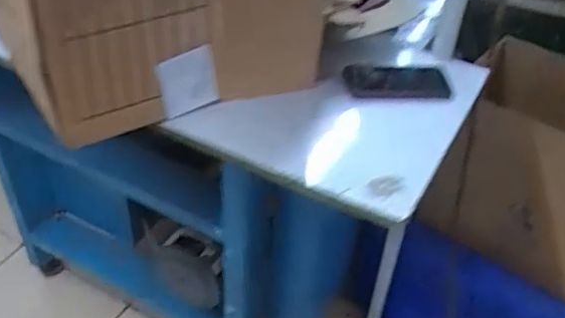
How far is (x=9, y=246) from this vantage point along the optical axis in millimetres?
1684

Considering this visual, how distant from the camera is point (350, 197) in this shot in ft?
2.435

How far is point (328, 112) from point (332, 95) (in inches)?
1.04

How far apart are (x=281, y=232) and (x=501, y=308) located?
522 mm

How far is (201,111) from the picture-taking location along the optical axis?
33.27 inches

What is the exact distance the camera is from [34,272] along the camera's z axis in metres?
1.599

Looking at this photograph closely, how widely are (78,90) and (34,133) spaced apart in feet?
1.574

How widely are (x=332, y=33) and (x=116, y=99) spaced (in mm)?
345

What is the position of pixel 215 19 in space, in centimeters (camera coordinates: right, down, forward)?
(-8.6, -18.1, 77.1)

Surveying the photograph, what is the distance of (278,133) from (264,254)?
0.992 ft

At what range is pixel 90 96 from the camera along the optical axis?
74.5 centimetres

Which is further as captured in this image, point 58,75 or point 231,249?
point 231,249

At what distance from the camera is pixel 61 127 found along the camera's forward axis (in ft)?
2.511

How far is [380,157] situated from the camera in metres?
0.929

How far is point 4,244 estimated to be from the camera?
169.4cm

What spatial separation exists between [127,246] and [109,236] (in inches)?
2.29

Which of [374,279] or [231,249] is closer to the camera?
[231,249]

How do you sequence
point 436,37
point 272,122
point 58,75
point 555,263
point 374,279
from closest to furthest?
point 58,75, point 272,122, point 436,37, point 555,263, point 374,279

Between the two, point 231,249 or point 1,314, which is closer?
point 231,249

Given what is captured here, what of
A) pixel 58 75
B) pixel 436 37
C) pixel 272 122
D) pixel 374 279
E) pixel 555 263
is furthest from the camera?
pixel 374 279

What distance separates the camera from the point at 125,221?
145.3cm

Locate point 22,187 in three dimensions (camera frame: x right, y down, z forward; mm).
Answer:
(-636, 69, 1456)

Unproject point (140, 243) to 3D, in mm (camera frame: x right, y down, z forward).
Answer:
(-346, 205, 1448)
